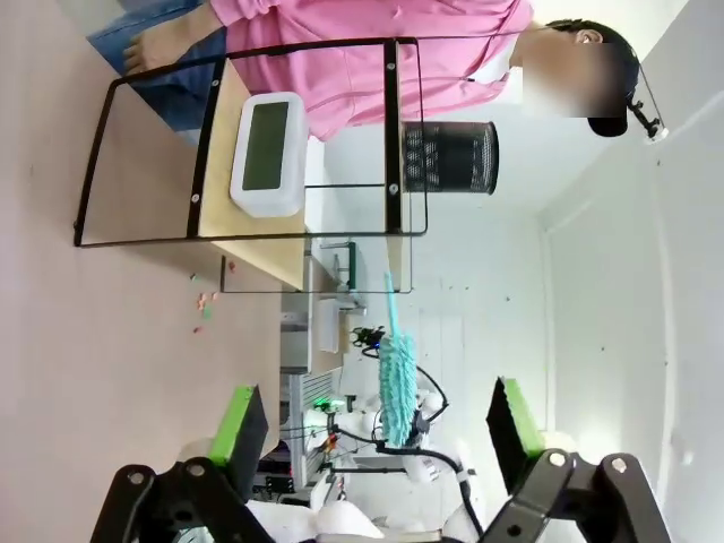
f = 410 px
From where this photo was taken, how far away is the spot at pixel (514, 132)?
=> approx. 2.43 metres
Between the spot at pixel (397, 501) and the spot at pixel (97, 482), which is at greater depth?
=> the spot at pixel (397, 501)
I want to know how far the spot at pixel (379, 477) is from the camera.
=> approx. 3.61 metres
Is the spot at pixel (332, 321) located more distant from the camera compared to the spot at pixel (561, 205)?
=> no
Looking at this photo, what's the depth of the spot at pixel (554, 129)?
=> approx. 2.28 metres
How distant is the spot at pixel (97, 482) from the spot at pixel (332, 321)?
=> approx. 2.10 metres
